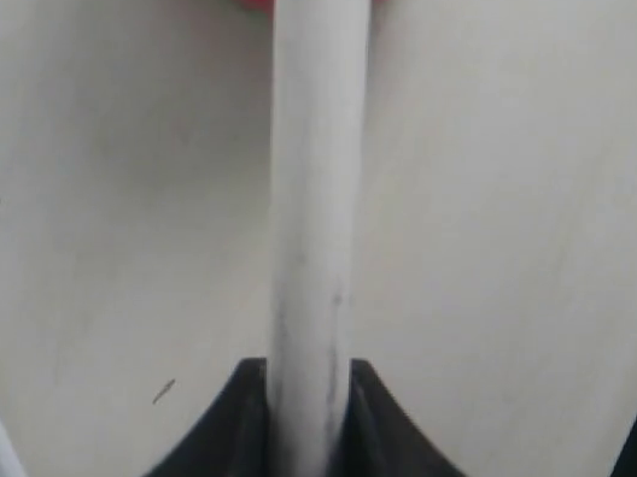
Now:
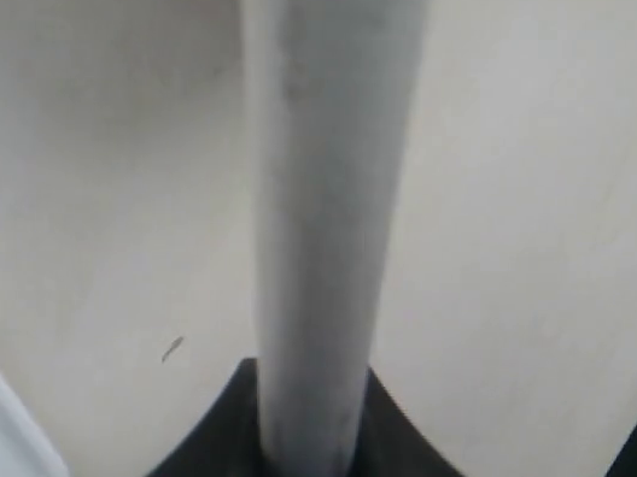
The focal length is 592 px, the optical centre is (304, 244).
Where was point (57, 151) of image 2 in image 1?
[82, 196]
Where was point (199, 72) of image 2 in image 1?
[214, 138]
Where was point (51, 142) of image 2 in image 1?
[77, 188]
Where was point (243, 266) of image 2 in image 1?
[237, 312]
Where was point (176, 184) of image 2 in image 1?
[184, 232]
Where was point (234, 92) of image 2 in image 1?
[242, 156]
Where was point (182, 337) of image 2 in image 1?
[174, 380]
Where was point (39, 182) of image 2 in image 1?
[61, 222]
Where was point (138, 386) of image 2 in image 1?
[126, 427]
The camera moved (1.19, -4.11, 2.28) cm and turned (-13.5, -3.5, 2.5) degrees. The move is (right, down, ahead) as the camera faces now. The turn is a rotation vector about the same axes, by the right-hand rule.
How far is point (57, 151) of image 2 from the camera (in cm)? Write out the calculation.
Match in image 1: (82, 196)
Lens distortion: small
With the camera's turn undone = (82, 196) rotated by (13.5, 3.5, -2.5) degrees = (108, 62)
Disparity in y = 62 - 151 = -89 px
Pixels from centre = 62 - 244 = -182 px
Depth = (focal length · move down - pixels from centre · move ahead) / disparity = (592 · (-4.11) - (-182) · 2.28) / (-89) = (-2433.12 - (-414.96)) / (-89) = -2018.16 / (-89) = 22.7 cm
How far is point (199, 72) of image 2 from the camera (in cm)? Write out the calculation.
Match in image 1: (214, 138)
Lens distortion: small
With the camera's turn undone = (214, 138) rotated by (13.5, 3.5, -2.5) degrees = (238, -10)
Disparity in y = -10 - 72 = -82 px
Pixels from centre = -10 - 244 = -254 px
Depth = (focal length · move down - pixels from centre · move ahead) / disparity = (592 · (-4.11) - (-254) · 2.28) / (-82) = (-2433.12 - (-579.12)) / (-82) = -1854 / (-82) = 22.6 cm
